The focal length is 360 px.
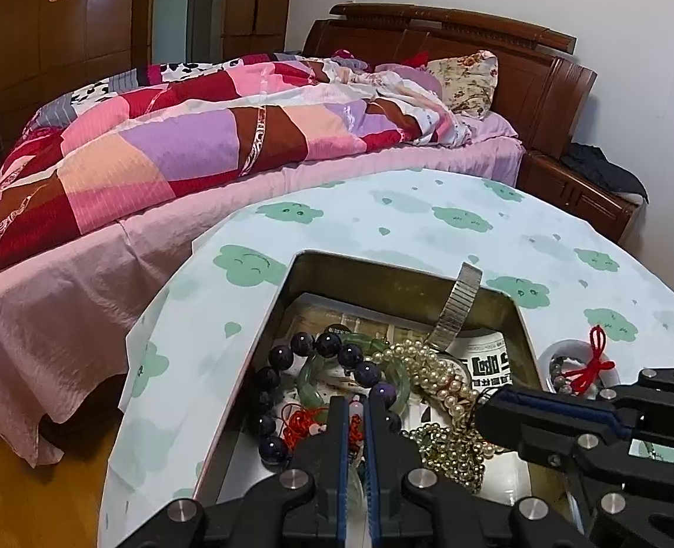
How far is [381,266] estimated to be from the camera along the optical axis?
23.1 cm

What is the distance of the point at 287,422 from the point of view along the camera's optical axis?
0.167 meters

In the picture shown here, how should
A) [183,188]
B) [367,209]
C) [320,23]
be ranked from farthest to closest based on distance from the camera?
[320,23] → [183,188] → [367,209]

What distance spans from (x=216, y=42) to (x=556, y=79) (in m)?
2.616

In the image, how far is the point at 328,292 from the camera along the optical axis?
0.823ft

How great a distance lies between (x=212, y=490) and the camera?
12.3 centimetres

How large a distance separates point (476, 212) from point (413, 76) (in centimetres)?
127.6

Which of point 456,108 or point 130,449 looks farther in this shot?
point 456,108

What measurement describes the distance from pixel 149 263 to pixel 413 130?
0.893 metres

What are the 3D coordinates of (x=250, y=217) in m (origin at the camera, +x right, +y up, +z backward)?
(-0.083, 0.055, -0.341)

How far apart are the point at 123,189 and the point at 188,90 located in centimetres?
45.8

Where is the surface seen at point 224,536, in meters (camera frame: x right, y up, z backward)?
(-0.025, -0.054, -0.059)

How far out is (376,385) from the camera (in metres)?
0.169

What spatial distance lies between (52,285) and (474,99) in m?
1.622

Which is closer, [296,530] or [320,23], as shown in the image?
[296,530]

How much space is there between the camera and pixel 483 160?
1.222 m

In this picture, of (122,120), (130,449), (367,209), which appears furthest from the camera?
(122,120)

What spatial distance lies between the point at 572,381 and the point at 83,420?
1037mm

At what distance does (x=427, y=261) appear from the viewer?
0.324 meters

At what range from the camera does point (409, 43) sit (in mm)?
1773

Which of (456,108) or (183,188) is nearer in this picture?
(183,188)

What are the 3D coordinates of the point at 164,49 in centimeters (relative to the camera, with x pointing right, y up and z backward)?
(-174.5, 232.3, -286.0)

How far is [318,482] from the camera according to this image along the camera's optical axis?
2.97 inches
